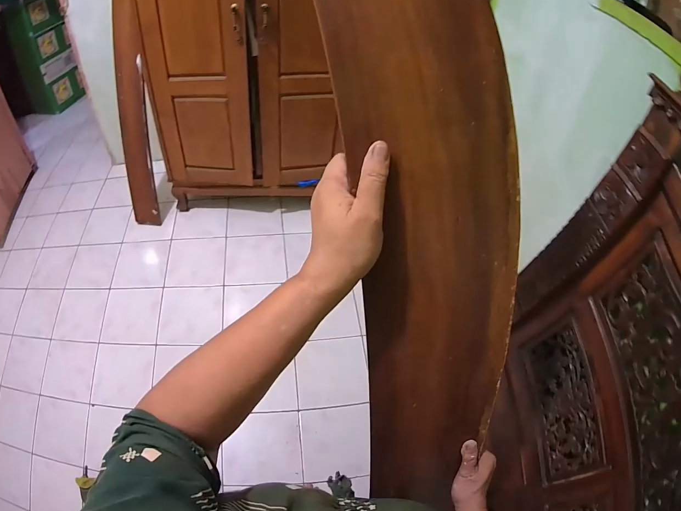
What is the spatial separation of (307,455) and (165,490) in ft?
3.513

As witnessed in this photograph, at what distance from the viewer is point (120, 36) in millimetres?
960

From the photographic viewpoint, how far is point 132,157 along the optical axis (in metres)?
1.317

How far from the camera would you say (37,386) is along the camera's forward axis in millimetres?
910

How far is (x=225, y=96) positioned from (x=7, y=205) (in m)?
1.666

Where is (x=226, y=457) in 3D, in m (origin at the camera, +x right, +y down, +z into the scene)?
(-0.375, 0.745, 1.022)

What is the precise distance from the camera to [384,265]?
296 millimetres

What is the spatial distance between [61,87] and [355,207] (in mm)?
3469

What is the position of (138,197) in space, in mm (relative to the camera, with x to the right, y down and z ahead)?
(-991, -290, 1444)

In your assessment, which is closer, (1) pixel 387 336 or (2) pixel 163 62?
(1) pixel 387 336

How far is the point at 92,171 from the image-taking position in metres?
1.725

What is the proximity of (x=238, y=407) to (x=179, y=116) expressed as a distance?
1317 mm

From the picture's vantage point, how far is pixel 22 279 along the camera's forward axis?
1.162 meters

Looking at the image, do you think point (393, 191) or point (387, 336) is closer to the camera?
point (393, 191)

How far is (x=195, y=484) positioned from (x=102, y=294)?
1.458 m

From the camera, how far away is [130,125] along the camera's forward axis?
1247 millimetres

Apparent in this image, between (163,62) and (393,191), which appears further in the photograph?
(163,62)

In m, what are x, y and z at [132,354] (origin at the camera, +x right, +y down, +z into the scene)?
(-0.853, 0.434, 1.180)

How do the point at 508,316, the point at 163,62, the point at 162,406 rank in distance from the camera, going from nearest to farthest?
the point at 162,406
the point at 508,316
the point at 163,62

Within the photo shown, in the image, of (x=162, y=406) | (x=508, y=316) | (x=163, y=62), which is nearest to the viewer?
(x=162, y=406)

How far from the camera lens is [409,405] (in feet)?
1.130

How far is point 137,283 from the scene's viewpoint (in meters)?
1.357

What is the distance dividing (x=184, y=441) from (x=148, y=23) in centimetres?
133.2
